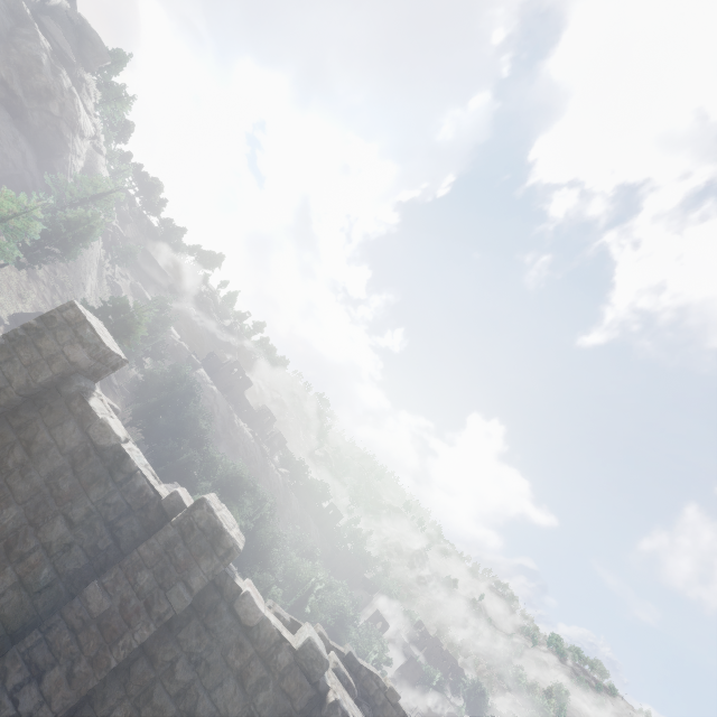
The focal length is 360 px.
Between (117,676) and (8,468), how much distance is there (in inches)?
165

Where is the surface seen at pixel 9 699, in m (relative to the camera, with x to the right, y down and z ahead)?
(-5.33, 5.21, 5.47)

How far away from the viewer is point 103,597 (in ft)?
19.9

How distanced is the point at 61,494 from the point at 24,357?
2750mm

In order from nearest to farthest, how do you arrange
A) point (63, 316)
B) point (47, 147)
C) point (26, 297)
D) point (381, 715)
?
point (63, 316)
point (381, 715)
point (26, 297)
point (47, 147)

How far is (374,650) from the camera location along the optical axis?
62438mm

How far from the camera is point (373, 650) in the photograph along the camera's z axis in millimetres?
62844

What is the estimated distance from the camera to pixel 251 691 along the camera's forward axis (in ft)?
21.1

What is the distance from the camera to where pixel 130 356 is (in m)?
49.8

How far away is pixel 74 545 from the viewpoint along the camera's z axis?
6539 mm

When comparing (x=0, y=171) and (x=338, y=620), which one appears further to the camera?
(x=338, y=620)

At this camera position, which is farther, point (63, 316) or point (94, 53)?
point (94, 53)

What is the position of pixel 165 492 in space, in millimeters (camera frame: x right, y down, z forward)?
(-4072, 2821, 7555)

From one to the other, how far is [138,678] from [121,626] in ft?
3.35

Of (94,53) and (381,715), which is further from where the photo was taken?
(94,53)

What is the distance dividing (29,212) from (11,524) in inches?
1011

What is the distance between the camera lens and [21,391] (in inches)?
269

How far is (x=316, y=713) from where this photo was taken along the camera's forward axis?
635cm

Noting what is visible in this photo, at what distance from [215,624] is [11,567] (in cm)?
367

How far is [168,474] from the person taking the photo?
1570 inches

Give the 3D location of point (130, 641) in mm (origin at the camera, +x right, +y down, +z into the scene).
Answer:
(-3798, 4713, 5973)

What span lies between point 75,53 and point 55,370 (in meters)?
77.5

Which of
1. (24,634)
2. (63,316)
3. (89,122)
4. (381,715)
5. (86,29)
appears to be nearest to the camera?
(24,634)
